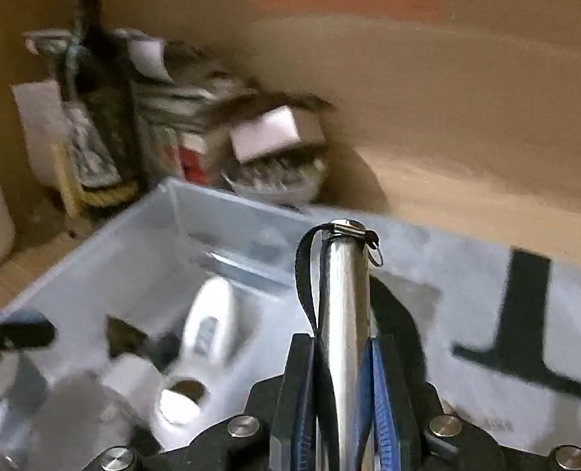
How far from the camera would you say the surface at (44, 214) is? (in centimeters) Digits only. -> 48.0
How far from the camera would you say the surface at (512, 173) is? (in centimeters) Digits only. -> 36.8
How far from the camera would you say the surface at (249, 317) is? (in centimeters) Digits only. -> 31.1
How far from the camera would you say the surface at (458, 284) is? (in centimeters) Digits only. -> 32.6
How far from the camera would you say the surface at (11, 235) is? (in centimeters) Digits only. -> 41.1
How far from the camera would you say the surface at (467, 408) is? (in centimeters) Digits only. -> 23.2
